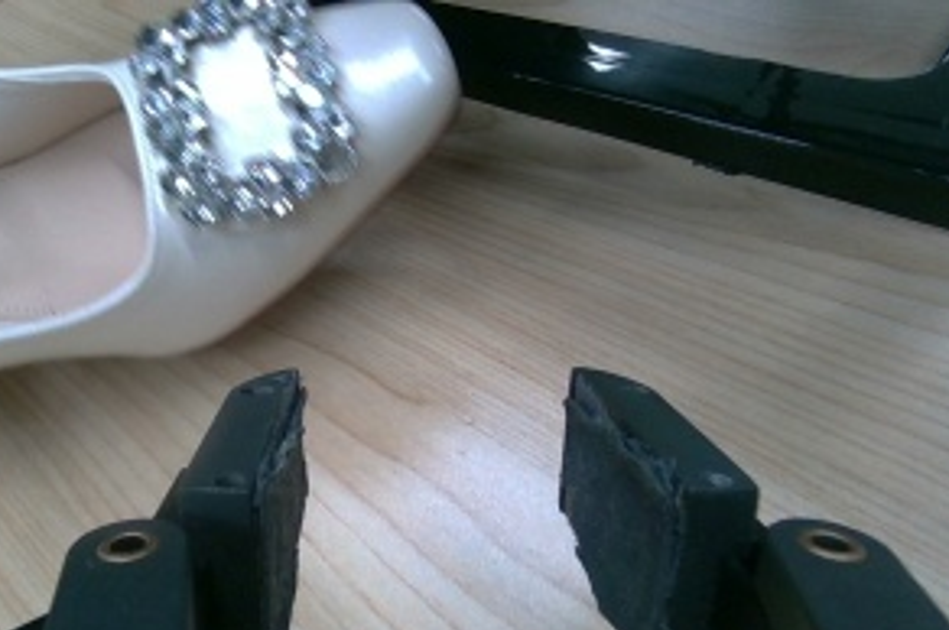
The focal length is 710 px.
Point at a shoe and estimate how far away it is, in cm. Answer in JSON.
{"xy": [177, 170], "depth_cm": 14.6}
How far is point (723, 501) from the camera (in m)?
0.069
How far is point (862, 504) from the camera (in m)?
0.134
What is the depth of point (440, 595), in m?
0.149
